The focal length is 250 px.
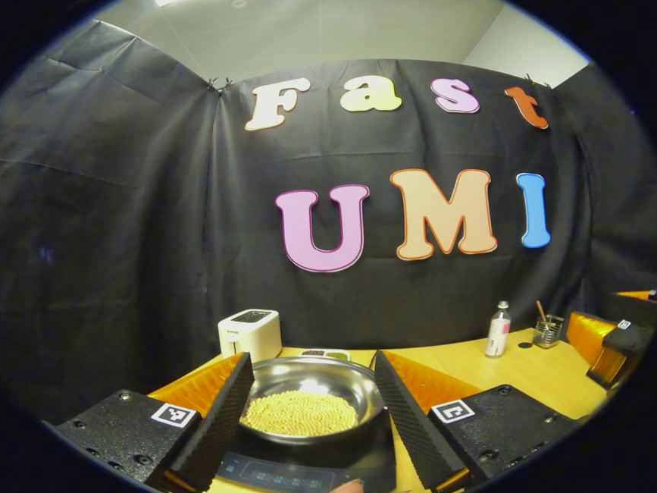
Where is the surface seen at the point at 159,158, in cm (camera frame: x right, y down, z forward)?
(-58.8, -35.4, 64.6)

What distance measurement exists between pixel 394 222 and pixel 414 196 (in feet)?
0.367

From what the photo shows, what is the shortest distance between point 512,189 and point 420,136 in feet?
1.270

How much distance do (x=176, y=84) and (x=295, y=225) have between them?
0.892m

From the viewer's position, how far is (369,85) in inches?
29.47

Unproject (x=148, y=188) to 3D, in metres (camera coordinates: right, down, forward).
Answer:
(-0.587, -0.219, 0.610)

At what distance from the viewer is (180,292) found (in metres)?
0.715

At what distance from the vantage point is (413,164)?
0.720 meters

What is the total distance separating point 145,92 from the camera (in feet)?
1.680

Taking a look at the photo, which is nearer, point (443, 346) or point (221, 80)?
point (443, 346)

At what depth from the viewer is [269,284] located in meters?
0.823

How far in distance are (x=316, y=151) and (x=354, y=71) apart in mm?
487

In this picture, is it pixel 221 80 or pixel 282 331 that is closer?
pixel 282 331

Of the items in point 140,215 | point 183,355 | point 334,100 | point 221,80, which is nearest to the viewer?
point 140,215

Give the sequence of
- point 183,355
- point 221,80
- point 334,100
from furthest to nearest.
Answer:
point 221,80, point 334,100, point 183,355

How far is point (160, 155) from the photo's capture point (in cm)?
64.7

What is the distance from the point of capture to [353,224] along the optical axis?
2.505ft

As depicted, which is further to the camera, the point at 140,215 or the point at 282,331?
the point at 282,331

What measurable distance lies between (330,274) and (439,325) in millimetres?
425

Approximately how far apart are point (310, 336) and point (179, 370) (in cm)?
50.9

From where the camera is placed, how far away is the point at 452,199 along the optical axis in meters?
0.681

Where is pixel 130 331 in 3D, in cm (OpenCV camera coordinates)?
(-58.2, 29.3, 49.7)

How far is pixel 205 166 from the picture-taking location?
33.99 inches
